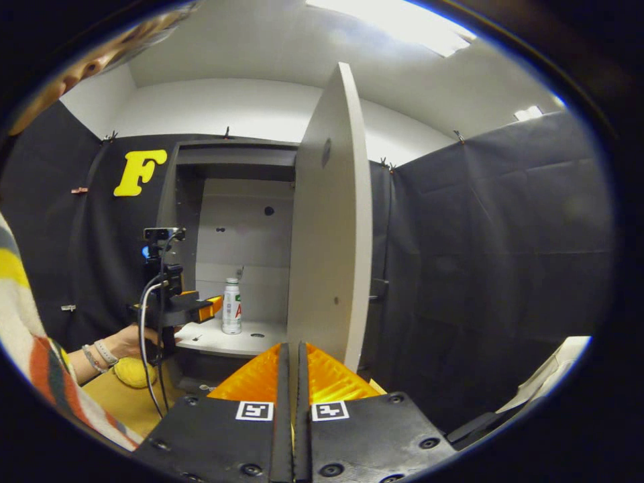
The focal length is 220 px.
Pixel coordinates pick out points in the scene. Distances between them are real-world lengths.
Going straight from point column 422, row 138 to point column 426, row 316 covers 171.7 centimeters.
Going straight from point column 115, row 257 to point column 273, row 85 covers 166.6 centimeters.
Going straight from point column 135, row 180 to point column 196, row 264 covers 63.7 centimeters.
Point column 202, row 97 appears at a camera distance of 100.4 centimeters.
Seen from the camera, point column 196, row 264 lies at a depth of 66.2 centimeters.
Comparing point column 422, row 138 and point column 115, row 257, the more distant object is point column 422, row 138.
